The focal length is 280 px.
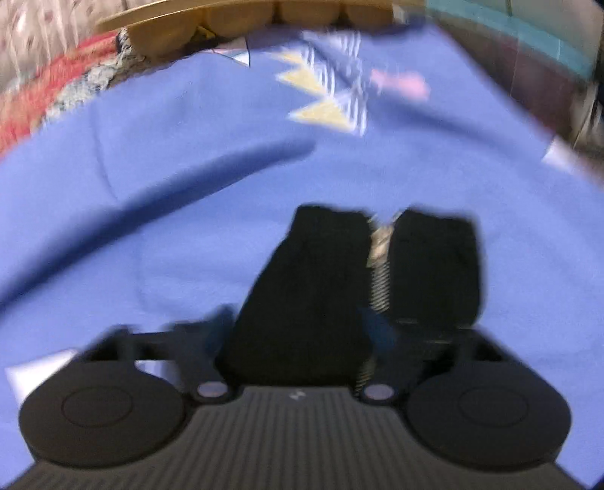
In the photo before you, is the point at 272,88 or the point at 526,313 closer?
the point at 526,313

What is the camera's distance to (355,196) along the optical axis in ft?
0.696

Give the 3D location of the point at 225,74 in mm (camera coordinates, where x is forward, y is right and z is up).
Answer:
(280, -81, 193)

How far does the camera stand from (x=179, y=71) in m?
0.269

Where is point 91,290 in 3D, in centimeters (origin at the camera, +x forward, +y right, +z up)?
(18.0, -16.3, -4.1)

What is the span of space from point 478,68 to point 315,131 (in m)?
0.321

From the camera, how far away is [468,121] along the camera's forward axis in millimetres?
251

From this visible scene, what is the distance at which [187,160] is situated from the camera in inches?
9.24

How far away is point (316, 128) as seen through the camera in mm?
275

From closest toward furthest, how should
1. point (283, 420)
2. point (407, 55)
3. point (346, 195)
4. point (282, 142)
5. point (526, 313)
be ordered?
point (283, 420)
point (526, 313)
point (346, 195)
point (282, 142)
point (407, 55)

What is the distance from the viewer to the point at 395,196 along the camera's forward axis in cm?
20.6

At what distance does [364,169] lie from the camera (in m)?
0.230

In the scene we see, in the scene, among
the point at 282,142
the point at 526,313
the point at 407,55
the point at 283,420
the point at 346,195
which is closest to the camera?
the point at 283,420

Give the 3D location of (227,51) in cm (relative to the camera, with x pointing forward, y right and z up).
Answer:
(29.3, -8.7, 24.1)

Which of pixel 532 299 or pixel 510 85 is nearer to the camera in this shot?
pixel 532 299

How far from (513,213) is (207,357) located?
23.7 cm

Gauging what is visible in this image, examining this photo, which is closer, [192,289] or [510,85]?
[192,289]

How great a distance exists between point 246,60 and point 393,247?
288mm

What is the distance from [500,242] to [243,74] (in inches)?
12.30

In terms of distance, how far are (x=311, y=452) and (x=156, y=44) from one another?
446 millimetres

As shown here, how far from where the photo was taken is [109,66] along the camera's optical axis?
1.019 feet

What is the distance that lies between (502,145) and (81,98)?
52.3cm

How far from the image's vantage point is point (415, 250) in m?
0.151
